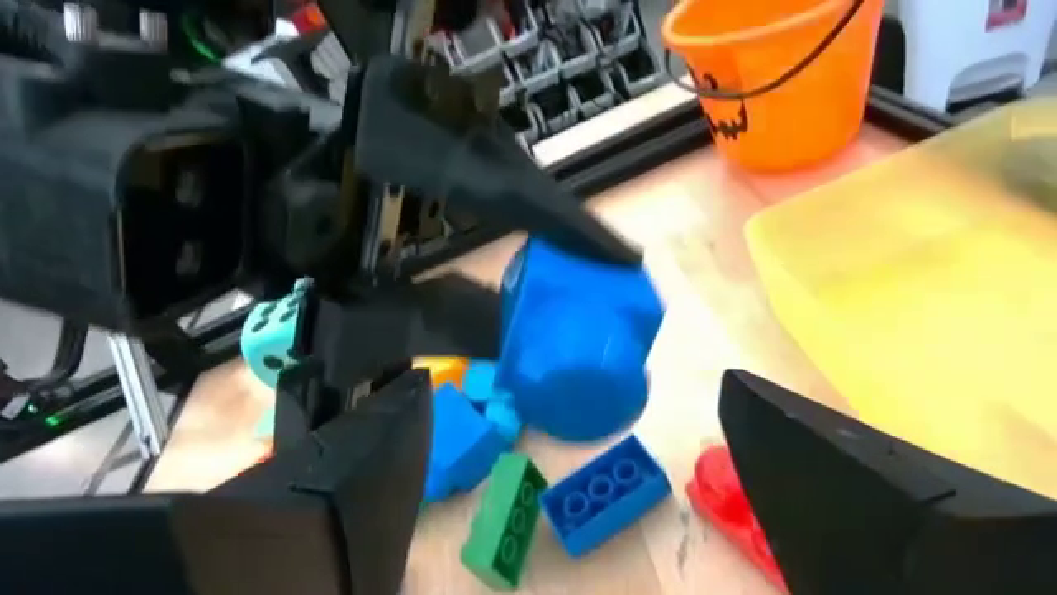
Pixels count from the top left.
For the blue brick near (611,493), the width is 36 millimetres.
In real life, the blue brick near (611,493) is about 63 millimetres long.
